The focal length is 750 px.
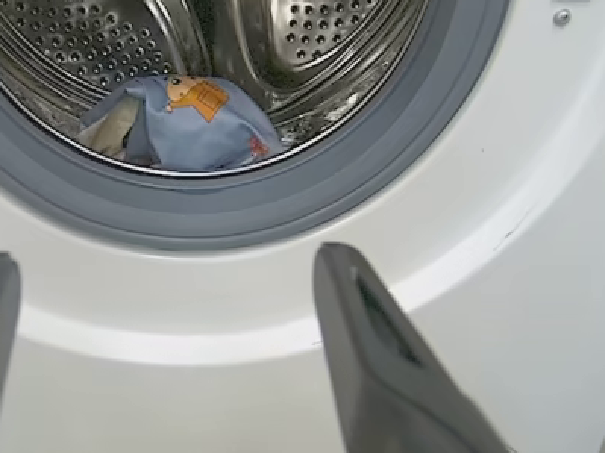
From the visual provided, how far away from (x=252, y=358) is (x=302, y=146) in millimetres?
135

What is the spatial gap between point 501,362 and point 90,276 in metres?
0.264

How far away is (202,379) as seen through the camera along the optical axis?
1.552 ft

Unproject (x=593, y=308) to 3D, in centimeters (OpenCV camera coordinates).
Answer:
(17.3, 4.8, 48.5)

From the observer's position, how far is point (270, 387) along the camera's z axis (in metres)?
0.486

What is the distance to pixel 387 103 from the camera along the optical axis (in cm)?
41.9

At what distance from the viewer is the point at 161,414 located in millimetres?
487

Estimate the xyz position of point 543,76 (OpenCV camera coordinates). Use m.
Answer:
(0.126, -0.080, 0.407)

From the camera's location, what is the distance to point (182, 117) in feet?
1.612

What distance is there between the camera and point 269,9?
66.7cm

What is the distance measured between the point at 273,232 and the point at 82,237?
0.368 ft

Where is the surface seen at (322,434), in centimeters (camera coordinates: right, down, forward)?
(1.1, 13.8, 51.8)

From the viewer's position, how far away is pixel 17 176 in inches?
15.49

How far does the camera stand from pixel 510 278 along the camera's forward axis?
462 mm

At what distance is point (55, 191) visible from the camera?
15.92 inches
